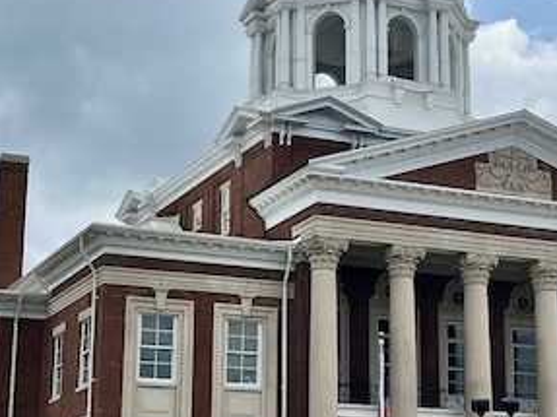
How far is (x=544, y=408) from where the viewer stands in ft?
155

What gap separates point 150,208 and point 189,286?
18029mm

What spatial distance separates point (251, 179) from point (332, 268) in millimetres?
8694

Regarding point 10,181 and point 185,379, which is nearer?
point 185,379

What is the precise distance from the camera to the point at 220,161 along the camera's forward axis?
5652cm

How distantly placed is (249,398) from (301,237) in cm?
571

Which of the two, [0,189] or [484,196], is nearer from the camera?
[484,196]

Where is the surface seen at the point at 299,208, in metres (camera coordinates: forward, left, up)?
(47.12, -0.73, 0.00)

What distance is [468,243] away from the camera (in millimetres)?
47376

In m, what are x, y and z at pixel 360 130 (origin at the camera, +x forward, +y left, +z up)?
(52.78, -3.13, 2.98)

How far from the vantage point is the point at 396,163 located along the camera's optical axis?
47.2 metres

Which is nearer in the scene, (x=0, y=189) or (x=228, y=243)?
(x=228, y=243)

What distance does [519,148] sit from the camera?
4927cm

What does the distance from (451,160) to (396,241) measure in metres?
3.91

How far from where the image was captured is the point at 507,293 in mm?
51573

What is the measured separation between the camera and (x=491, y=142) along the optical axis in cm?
4900

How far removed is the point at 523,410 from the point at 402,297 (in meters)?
7.35

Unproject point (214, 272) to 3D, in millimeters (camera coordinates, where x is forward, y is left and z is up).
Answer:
(46762, 2154, -2164)

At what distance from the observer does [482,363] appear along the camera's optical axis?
46.2 metres

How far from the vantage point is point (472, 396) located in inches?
1806

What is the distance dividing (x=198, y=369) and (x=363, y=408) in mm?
5730
